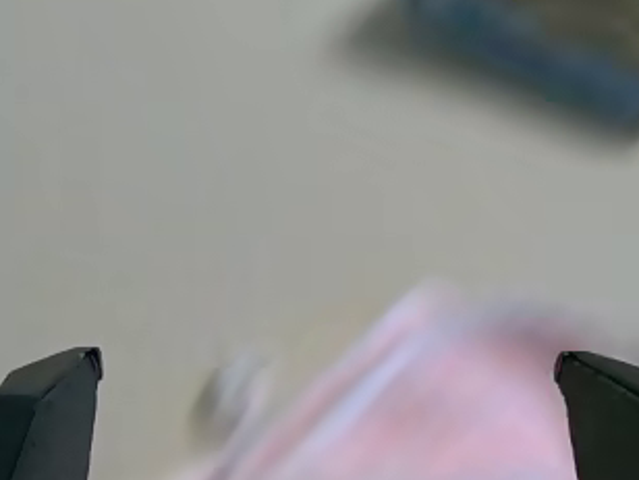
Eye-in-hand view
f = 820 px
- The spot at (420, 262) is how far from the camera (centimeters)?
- I'd estimate 36.5 centimeters.
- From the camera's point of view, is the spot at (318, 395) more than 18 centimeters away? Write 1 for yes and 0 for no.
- 1
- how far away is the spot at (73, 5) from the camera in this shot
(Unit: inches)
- 18.6 inches from the camera.
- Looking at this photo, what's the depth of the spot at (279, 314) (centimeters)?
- Close to 33.4 centimeters.
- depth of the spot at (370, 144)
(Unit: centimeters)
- 41.8 centimeters, roughly.
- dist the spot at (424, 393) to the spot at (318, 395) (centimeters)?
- About 4.0 centimeters.
